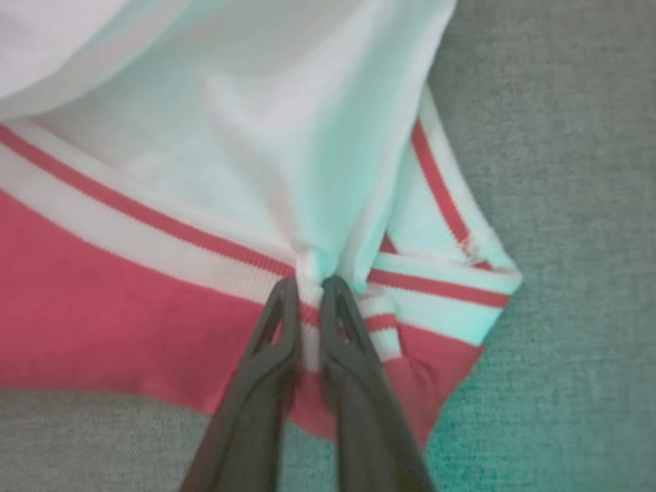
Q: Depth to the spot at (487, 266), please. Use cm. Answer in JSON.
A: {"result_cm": 9.9}
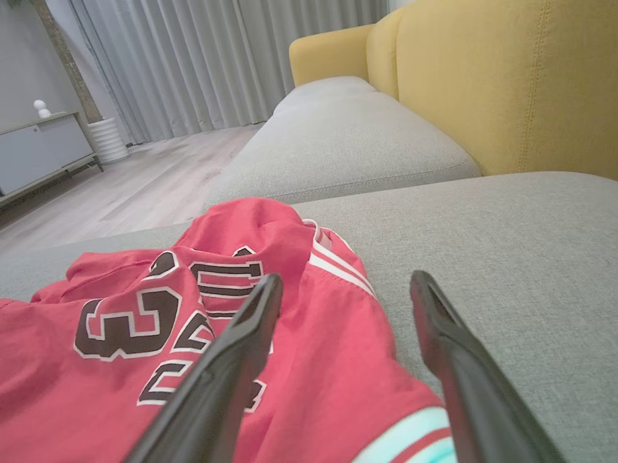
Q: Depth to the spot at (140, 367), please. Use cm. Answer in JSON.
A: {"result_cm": 19.6}
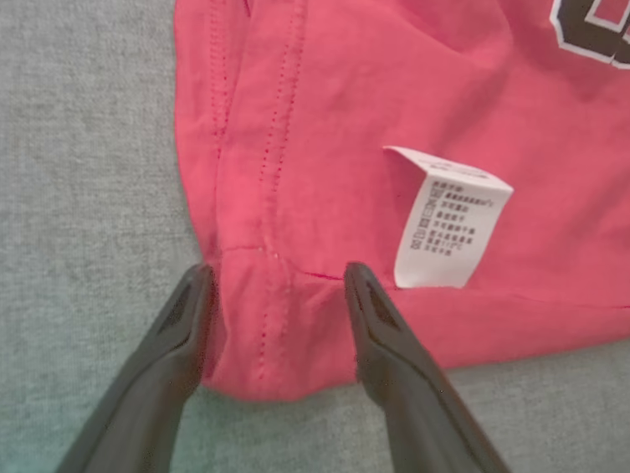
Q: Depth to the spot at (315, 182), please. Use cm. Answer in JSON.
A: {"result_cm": 12.2}
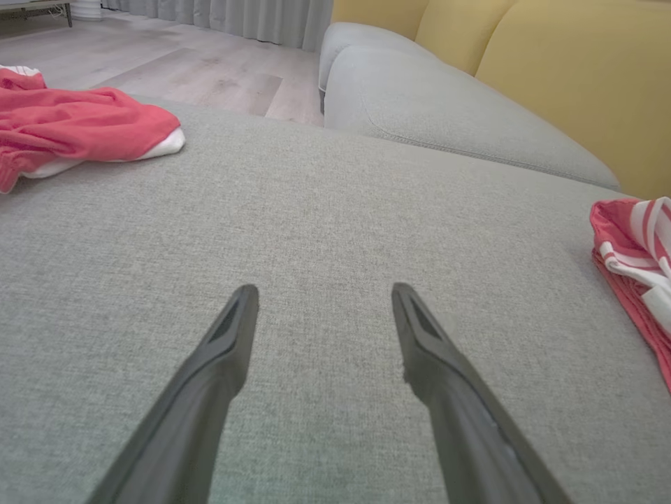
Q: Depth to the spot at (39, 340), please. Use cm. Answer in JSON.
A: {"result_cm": 13.1}
